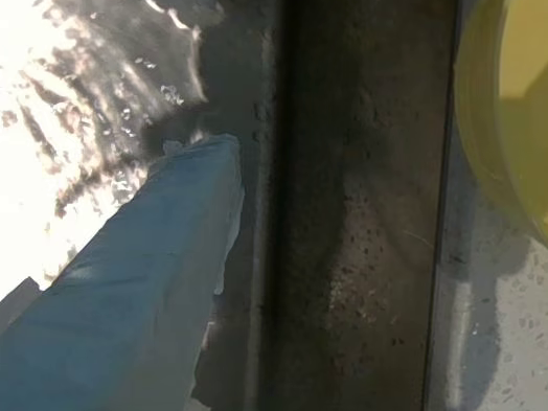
Compare the depth of pixel <474, 283> and pixel <274, 227>; which is closer to the camera? Use a full sentence.
Answer: When pixel <474, 283> and pixel <274, 227> are compared by distance to the camera, the closer is pixel <474, 283>.
Tell me the distance from the camera to pixel <238, 95>. Tell me briefly.
Answer: Looking through the camera, pixel <238, 95> is about 420 mm away.
Now determine: pixel <305, 87> or pixel <511, 320>, which is farther from the camera? Use a full sentence.
Answer: Of pixel <305, 87> and pixel <511, 320>, the one farther from the camera is pixel <305, 87>.
How far away does pixel <265, 367> sit from the point where this was shot? Tell me briefly.
Answer: The camera sees pixel <265, 367> at a depth of 431 mm.
Give the 3D distance separating pixel <474, 283> and pixel <265, 367>. Tell me briefly.
Answer: Straight-line distance, pixel <474, 283> to pixel <265, 367>: 230 mm.
From this vantage point, how far off is pixel <139, 5>? Use a full sentence.
Answer: The estimated depth of pixel <139, 5> from the camera is 409 mm.
